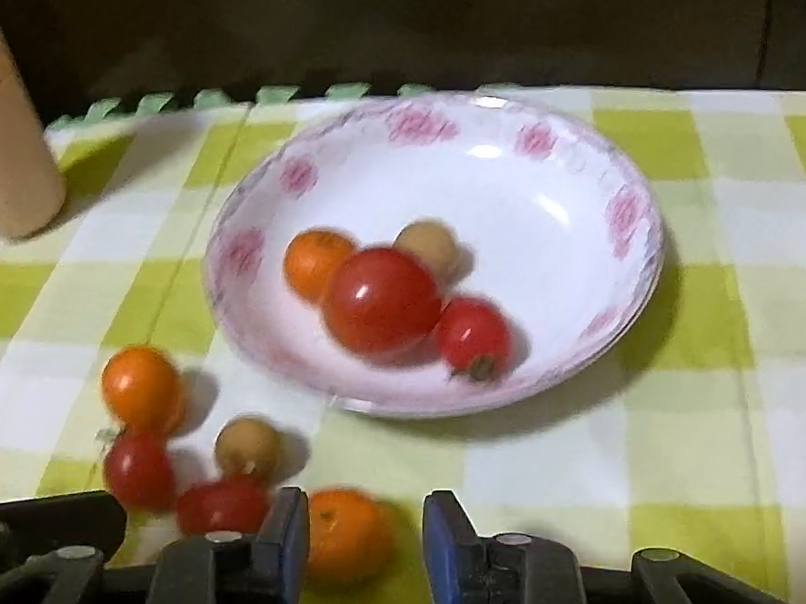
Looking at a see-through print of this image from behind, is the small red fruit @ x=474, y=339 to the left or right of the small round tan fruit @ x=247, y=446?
left
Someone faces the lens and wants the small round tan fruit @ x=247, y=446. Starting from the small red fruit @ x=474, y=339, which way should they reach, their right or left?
right
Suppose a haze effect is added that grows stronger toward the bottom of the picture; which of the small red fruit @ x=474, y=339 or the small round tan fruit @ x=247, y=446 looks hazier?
the small round tan fruit
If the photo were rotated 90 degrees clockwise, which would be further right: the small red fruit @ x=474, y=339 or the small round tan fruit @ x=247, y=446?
the small red fruit
